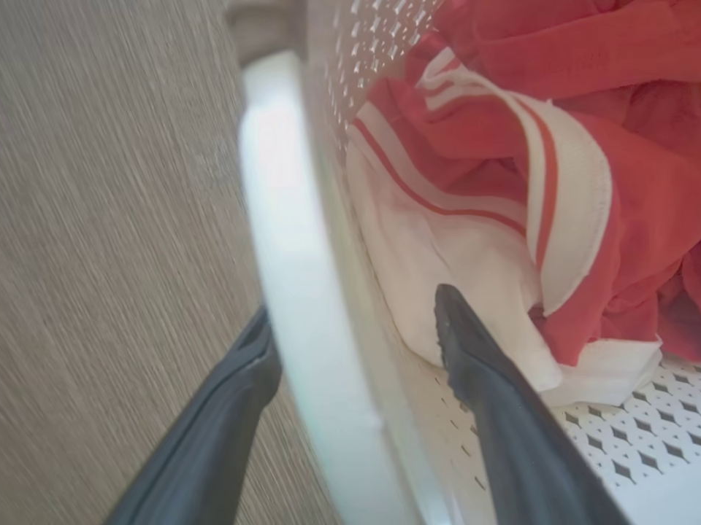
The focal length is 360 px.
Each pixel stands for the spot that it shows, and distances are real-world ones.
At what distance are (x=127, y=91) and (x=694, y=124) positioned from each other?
275 millimetres

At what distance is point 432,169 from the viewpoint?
151 millimetres

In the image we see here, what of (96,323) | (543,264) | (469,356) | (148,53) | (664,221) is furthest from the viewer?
(96,323)

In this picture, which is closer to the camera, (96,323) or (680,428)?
(680,428)

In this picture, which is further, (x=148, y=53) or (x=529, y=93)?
(x=148, y=53)

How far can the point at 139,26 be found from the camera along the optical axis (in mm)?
185

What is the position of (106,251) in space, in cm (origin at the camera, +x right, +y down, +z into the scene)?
(-13.8, -0.6, 20.8)

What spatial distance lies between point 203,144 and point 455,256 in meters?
0.15

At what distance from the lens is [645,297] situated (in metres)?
0.17

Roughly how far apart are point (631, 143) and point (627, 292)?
0.234ft

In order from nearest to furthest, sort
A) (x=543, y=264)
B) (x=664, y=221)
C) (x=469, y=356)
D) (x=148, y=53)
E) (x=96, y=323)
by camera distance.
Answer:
(x=469, y=356) < (x=543, y=264) < (x=664, y=221) < (x=148, y=53) < (x=96, y=323)

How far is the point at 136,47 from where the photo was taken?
18.7 cm

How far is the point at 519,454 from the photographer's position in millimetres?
61

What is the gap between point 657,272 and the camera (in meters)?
0.15

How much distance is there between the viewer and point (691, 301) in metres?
0.17

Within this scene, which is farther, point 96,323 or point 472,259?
point 96,323

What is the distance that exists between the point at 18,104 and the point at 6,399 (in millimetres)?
175

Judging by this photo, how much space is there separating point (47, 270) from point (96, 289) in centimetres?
2.9

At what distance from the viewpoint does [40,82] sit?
7.35 inches

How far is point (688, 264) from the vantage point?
6.63 inches

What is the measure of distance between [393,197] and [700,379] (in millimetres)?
170

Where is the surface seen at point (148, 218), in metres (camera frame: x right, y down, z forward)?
(-0.114, -0.025, 0.206)

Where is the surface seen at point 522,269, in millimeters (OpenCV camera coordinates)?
(70, 3, 142)
